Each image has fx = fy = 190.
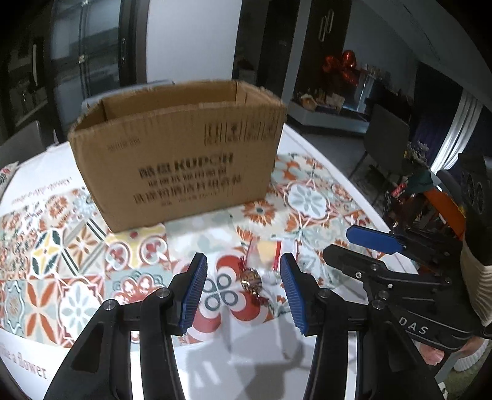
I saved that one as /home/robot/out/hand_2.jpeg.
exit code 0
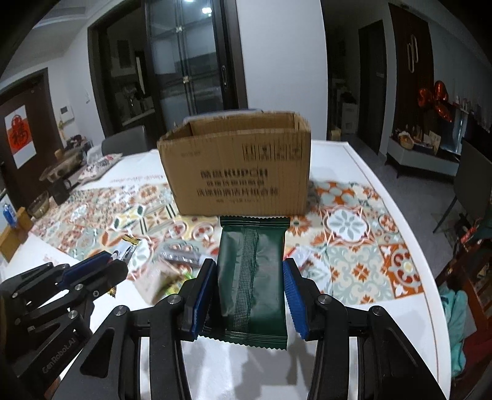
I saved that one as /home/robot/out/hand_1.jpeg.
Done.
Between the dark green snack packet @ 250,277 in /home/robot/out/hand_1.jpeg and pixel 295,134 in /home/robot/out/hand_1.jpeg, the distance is 192 millimeters.
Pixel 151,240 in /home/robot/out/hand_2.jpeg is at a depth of 223 millimeters.
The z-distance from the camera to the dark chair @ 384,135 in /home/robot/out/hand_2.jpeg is 1002 millimeters.
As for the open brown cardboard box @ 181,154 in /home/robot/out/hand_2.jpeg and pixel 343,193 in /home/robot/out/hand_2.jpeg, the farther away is pixel 343,193 in /home/robot/out/hand_2.jpeg.
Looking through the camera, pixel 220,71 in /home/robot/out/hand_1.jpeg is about 1157 millimeters away.
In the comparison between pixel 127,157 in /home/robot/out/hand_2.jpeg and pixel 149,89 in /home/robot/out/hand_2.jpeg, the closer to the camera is pixel 127,157 in /home/robot/out/hand_2.jpeg.
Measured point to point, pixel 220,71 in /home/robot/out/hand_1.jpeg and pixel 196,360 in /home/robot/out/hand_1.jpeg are 1609 millimeters apart.
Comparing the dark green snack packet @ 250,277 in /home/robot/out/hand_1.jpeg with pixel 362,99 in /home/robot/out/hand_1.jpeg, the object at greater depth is pixel 362,99 in /home/robot/out/hand_1.jpeg.
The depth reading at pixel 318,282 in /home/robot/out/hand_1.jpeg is 223 millimeters.
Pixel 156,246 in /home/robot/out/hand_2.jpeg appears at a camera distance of 218 millimeters.
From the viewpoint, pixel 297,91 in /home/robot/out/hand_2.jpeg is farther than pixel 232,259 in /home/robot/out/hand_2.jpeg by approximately 1852 millimeters.
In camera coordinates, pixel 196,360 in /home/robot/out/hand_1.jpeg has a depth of 158 millimeters.
